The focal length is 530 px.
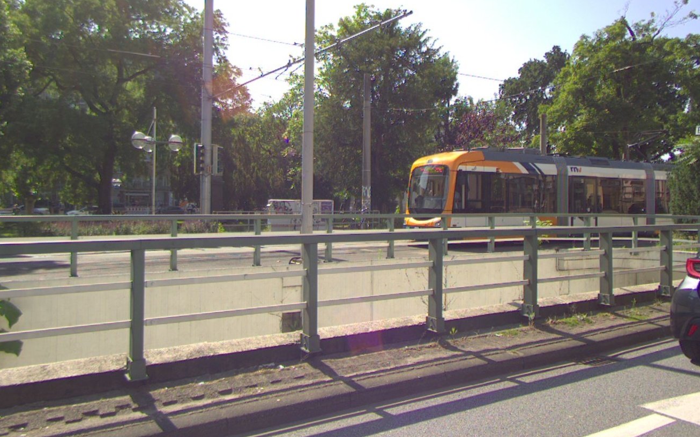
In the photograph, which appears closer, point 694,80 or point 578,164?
point 578,164

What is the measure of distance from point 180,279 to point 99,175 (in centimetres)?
3636

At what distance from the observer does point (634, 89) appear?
39.9 meters

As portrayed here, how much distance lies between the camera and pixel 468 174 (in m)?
17.9

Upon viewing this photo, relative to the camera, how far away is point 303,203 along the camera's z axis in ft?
32.0

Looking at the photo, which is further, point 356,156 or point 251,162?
point 251,162

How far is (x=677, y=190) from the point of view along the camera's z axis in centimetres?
1682

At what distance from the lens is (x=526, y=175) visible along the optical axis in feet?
64.9

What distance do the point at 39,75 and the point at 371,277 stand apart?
40025 millimetres

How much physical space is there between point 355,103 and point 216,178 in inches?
448

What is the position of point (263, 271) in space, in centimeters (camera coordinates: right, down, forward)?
(-152, 88, 920)

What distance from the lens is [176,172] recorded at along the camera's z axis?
147 ft

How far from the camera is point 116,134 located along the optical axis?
34.3 metres

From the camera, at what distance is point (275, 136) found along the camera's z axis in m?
52.1

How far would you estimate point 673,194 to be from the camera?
662 inches

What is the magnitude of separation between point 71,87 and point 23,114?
2.96 metres

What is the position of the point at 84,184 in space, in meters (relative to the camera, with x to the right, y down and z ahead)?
(-21.33, -2.61, 40.99)

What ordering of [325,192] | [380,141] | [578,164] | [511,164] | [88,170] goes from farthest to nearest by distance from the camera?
[88,170]
[380,141]
[325,192]
[578,164]
[511,164]

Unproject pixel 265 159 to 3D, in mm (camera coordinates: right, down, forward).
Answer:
(-8353, -5505, 51015)

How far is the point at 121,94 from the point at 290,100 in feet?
52.3

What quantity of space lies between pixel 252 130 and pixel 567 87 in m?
28.0

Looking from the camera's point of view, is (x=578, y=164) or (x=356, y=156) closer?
(x=578, y=164)

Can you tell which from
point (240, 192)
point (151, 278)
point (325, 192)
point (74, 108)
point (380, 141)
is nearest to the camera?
point (151, 278)
